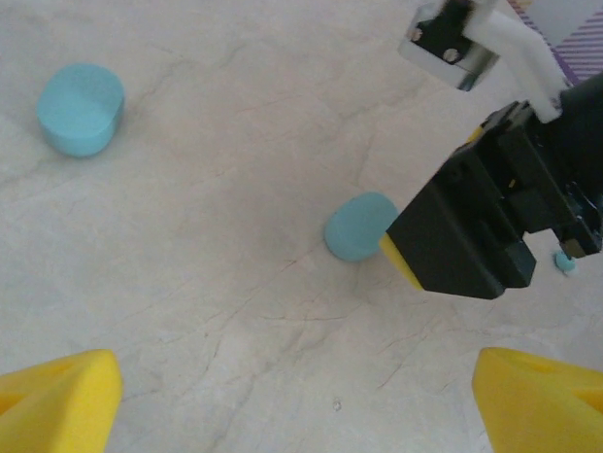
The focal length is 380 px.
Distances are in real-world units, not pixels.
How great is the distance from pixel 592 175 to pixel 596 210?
0.059 ft

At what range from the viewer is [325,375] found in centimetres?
23.7

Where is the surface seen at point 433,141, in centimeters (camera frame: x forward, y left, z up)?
(38.3, -13.2, 8.5)

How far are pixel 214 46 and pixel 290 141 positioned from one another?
0.11m

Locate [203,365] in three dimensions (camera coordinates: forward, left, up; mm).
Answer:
(211, 55, -78)

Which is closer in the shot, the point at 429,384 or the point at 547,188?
the point at 547,188

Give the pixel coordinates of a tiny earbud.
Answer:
(566, 264)

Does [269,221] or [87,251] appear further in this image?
[269,221]

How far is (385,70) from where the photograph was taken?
401mm

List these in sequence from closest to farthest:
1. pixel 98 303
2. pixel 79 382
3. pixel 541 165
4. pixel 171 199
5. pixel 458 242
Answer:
1. pixel 79 382
2. pixel 541 165
3. pixel 458 242
4. pixel 98 303
5. pixel 171 199

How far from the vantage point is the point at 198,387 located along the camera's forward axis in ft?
0.67

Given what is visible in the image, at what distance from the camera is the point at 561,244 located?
0.16 meters

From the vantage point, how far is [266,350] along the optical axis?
228mm

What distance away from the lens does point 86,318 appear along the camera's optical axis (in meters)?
0.20

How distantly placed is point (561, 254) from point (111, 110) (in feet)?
1.35

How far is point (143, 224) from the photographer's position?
0.756 ft

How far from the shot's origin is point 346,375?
24.2 cm

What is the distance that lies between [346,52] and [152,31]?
0.617 feet
